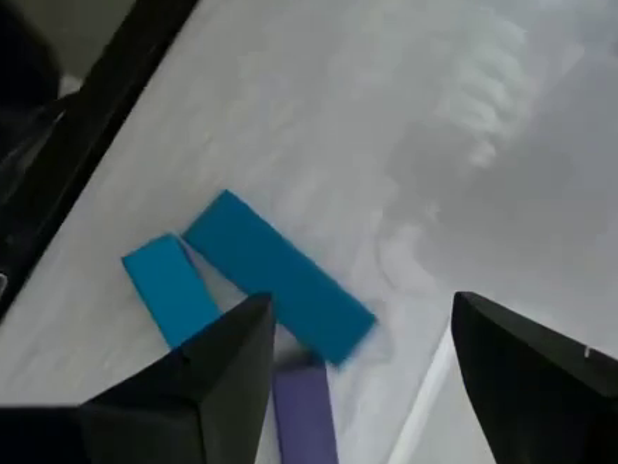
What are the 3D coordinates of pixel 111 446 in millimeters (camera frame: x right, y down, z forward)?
(-18, 19, 40)

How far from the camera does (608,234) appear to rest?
23.5 centimetres

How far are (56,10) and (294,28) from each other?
0.11 meters

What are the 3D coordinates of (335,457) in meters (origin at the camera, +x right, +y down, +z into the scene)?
(0.012, 0.098, 0.195)

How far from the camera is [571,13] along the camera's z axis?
24.9 cm

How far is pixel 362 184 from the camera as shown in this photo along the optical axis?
22.5cm

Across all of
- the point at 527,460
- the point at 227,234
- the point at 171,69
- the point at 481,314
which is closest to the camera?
the point at 527,460

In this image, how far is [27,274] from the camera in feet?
0.68

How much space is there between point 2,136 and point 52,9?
0.07 meters

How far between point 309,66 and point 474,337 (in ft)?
0.58

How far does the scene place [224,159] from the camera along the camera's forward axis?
8.66 inches

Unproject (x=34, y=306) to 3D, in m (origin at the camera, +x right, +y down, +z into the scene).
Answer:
(-0.123, 0.033, 0.204)

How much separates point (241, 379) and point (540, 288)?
0.639 feet

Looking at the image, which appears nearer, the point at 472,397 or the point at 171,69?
the point at 472,397

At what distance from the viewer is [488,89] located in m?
0.24

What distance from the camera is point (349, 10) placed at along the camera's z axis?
0.24 metres

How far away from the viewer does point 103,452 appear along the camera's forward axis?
0.127 ft

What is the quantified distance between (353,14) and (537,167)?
0.407 ft

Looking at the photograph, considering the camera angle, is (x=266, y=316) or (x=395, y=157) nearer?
(x=266, y=316)

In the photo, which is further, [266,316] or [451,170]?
[451,170]

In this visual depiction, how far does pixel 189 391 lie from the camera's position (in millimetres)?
62

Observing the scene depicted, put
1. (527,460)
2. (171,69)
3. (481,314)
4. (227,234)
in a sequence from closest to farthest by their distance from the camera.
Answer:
(527,460) < (481,314) < (227,234) < (171,69)

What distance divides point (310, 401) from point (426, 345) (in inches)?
2.50
